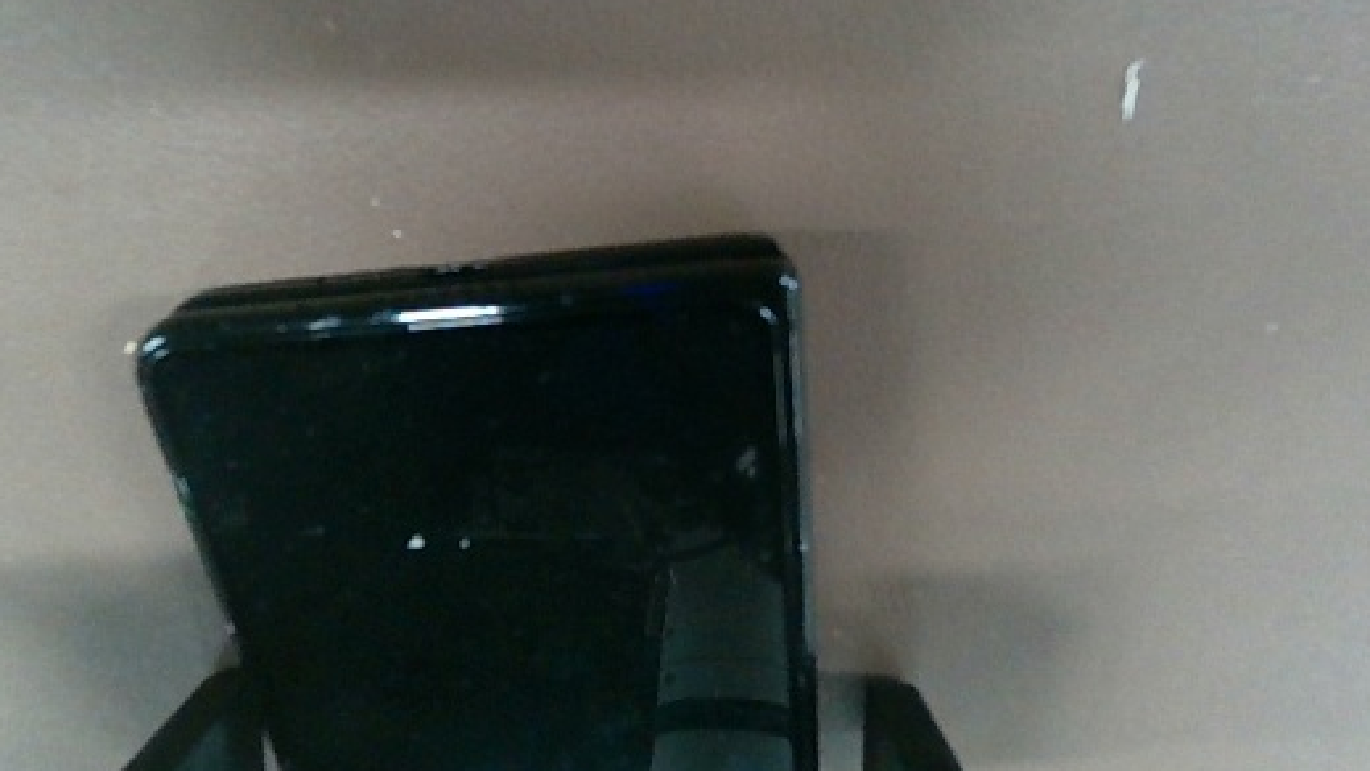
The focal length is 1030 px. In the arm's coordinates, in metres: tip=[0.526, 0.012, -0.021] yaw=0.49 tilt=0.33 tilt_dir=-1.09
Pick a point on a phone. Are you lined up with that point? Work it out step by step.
Phone: pixel (494, 502)
Going straight down, the gripper lands at: (572, 706)
Error right in the image ≈ -0.006 m
Error up in the image ≈ 0.057 m
Image right, in the arm's axes = (cos(yaw), sin(yaw)) = (cos(0.49), sin(0.49)) = (0.882, 0.471)
Image up, in the arm's axes = (-sin(yaw), cos(yaw)) = (-0.471, 0.882)
Move = error right × image right + error up × image up = -0.006 × (0.882, 0.471) + 0.057 × (-0.471, 0.882) = (-0.032, 0.047) m
Goal = tip + move = (0.526, 0.012) + (-0.032, 0.047) = (0.494, 0.059) m
Length of the move = √((-0.032)² + 0.047²) = 0.057 m
Lined up (within 0.02 m)? 0.057 ≥ 0.02, so no
